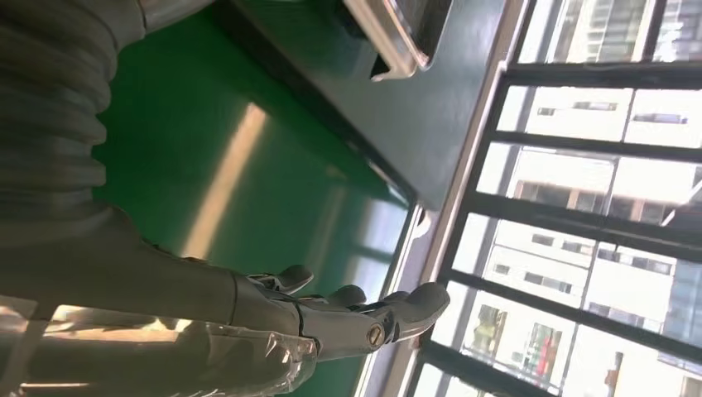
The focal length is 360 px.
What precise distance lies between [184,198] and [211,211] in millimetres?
36

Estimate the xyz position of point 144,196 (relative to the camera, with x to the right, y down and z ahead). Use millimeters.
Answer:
(-195, -7, 337)

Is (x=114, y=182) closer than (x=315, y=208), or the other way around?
(x=114, y=182)

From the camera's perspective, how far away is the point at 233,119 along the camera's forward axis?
39.7cm

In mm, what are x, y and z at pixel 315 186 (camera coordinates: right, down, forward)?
(-50, -25, 529)

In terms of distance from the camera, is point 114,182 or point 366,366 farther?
point 366,366

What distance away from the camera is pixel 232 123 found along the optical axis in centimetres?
39.7

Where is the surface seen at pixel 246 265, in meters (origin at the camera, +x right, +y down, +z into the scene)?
(-0.131, 0.080, 0.452)

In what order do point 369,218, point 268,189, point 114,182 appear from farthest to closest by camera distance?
point 369,218 > point 268,189 > point 114,182

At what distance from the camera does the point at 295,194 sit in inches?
19.66

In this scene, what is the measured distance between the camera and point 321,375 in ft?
2.03

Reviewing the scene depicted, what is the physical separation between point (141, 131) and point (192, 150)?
0.05 meters

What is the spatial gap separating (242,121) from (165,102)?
0.09 meters

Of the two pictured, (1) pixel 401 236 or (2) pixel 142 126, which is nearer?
(2) pixel 142 126

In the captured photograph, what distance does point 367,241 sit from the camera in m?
0.67

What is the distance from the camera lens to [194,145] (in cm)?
36.6

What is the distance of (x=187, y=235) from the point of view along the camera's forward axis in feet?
1.25

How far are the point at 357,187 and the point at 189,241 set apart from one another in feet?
1.00

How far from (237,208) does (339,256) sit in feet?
0.78

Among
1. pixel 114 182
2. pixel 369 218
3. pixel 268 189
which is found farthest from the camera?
pixel 369 218

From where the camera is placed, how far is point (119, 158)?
1.028 ft

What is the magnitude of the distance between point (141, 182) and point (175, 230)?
61 mm

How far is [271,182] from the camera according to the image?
46.0 cm
